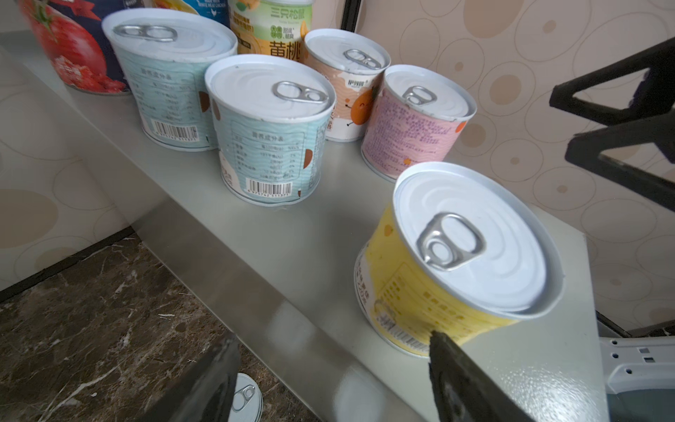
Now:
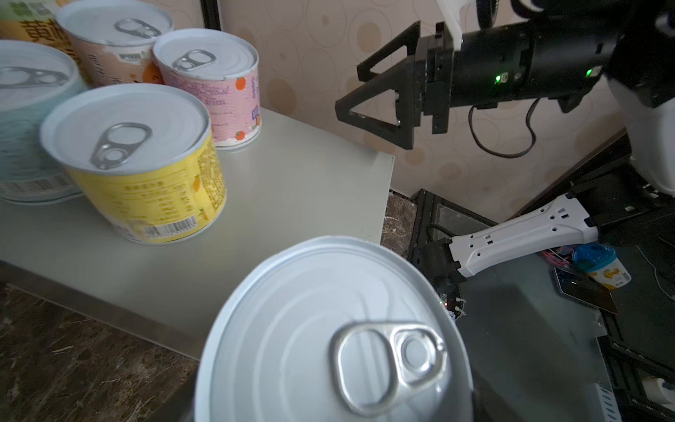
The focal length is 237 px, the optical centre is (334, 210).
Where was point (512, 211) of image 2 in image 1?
[650, 322]
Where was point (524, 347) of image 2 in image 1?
out of view
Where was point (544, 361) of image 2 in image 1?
out of view
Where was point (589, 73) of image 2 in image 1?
moved
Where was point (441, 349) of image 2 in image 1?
moved
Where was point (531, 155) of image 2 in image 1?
out of view
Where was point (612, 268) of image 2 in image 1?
out of view
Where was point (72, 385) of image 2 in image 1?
[166, 353]
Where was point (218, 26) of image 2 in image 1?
hidden
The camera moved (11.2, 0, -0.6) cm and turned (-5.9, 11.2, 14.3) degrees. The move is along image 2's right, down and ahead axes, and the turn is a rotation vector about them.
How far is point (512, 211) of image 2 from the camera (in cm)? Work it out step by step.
In image 1: (650, 322)
Lens distortion: small, but non-square pixels can throw off triangulation
Depth: about 70.1 cm
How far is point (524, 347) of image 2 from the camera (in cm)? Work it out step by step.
In image 1: out of view, so can't triangulate
Depth: about 53.5 cm
